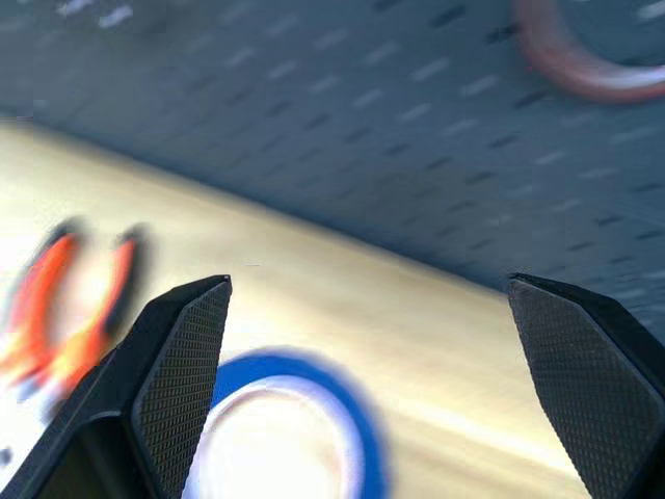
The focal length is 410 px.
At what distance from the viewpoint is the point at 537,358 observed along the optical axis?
9.1cm

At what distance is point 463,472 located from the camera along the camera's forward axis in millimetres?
220

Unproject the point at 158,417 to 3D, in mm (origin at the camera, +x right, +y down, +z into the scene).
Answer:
(-26, 26, 63)

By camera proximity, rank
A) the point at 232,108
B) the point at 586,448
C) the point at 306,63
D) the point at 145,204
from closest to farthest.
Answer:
1. the point at 586,448
2. the point at 306,63
3. the point at 232,108
4. the point at 145,204

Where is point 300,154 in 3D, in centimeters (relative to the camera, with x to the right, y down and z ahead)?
(-1.6, -5.7, 24.9)

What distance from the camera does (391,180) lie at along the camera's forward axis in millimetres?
242

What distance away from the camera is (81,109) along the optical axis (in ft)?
0.91

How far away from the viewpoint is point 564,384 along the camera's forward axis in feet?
0.26

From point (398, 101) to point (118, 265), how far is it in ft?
0.62

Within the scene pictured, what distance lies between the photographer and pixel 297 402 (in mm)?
228

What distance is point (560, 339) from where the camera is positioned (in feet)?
0.27

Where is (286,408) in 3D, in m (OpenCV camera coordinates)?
(-0.022, 0.088, 0.226)

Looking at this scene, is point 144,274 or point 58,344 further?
point 144,274

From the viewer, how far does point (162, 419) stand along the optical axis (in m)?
0.06

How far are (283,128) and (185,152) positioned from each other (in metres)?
0.08

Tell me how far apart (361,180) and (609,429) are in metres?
0.20

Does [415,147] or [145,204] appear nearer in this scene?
[415,147]

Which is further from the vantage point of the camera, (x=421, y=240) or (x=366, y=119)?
(x=421, y=240)

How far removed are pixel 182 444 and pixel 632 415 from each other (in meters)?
0.07

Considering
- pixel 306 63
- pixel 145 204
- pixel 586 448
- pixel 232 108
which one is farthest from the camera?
pixel 145 204

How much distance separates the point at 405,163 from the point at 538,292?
0.15m

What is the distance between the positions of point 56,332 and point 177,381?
0.20 meters

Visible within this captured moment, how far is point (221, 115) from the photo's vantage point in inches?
9.59
